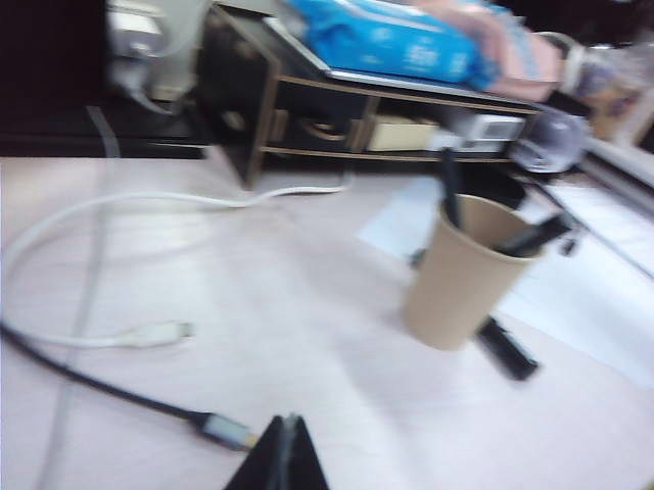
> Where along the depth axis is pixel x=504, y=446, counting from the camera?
27.7 cm
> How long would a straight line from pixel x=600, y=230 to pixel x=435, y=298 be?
39.9 cm
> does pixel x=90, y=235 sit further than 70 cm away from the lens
no
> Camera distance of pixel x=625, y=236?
60.4 cm
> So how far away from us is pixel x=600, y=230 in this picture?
59.7 cm
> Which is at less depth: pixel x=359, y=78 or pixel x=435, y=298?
pixel x=435, y=298
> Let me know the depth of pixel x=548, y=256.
49.8 cm
